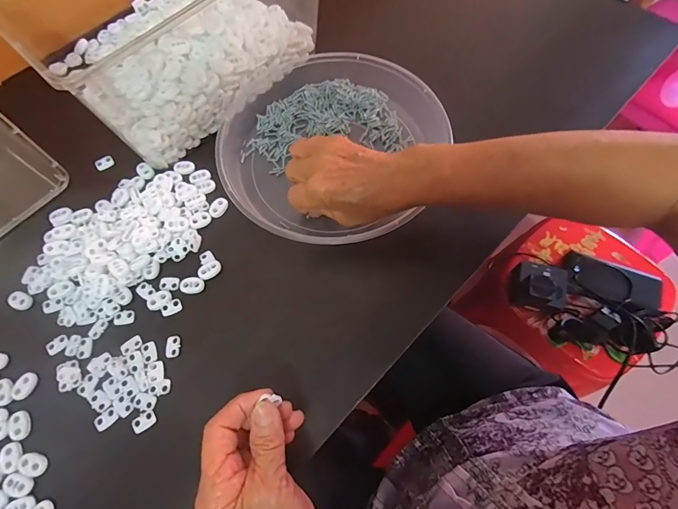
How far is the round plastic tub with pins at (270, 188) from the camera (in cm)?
39.4
